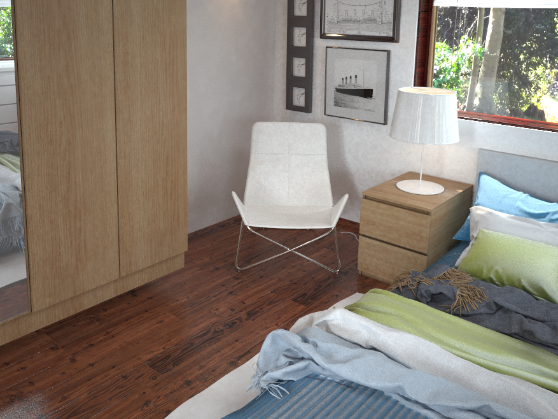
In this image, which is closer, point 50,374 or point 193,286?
point 50,374

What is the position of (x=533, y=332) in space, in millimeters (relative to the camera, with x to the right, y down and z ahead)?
(908, 428, 2094)

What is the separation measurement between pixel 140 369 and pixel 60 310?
0.47 metres

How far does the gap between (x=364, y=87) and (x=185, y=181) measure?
1.49 metres

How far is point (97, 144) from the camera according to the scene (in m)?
2.51

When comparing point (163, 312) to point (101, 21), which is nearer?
point (101, 21)

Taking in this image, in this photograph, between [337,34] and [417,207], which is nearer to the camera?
[417,207]

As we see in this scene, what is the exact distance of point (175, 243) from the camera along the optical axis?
3.06 meters

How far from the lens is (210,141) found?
3.89m

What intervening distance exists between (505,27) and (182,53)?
1938 millimetres

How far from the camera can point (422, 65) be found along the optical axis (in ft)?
11.7

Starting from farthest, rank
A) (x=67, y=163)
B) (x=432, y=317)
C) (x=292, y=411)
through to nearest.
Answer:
(x=67, y=163) > (x=432, y=317) > (x=292, y=411)

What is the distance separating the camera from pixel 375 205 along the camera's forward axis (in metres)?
3.22

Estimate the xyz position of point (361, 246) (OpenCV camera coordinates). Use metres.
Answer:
(0.49, 0.21, 3.36)

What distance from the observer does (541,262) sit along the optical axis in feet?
8.38

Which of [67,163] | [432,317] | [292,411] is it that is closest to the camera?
[292,411]

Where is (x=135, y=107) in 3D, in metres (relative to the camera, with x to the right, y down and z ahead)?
(-0.69, -0.49, 2.62)

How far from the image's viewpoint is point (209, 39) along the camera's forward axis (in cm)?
364

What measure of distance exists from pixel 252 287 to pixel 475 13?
213 cm

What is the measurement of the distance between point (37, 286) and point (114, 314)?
1.79ft

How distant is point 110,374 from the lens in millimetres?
2502

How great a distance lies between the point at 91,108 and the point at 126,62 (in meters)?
0.27

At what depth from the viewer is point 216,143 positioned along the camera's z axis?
3.95 metres
